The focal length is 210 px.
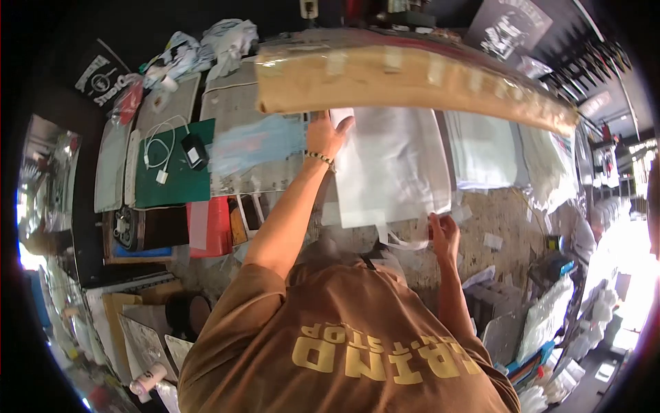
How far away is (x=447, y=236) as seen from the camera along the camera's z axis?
17.41 inches

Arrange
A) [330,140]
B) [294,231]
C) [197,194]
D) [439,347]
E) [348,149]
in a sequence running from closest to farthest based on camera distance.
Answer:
[439,347]
[294,231]
[330,140]
[348,149]
[197,194]

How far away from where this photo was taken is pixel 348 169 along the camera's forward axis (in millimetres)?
506

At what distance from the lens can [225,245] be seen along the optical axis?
31.67 inches

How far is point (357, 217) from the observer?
1.665 feet

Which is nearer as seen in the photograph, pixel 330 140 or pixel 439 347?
pixel 439 347

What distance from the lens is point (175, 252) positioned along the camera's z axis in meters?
1.199

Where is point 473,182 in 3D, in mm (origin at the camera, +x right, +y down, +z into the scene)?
(472, -88, 648)

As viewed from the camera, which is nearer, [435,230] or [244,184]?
[435,230]

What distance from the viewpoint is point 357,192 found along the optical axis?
507 millimetres

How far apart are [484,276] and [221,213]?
1829 mm

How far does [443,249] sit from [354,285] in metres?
0.222

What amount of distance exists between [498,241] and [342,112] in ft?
5.278

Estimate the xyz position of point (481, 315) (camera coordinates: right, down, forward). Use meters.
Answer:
(0.984, 0.763, 1.108)

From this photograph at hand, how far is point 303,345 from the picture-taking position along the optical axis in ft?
0.638

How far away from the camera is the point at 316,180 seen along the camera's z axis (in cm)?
41.8

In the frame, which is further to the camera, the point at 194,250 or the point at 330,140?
the point at 194,250

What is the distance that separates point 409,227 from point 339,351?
38.8 centimetres

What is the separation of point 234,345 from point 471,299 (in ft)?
4.890

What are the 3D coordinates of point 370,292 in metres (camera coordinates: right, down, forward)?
(0.054, 0.159, 0.371)

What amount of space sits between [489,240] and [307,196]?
158.8cm

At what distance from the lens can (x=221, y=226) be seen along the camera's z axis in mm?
800

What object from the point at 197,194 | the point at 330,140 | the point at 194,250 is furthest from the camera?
the point at 194,250
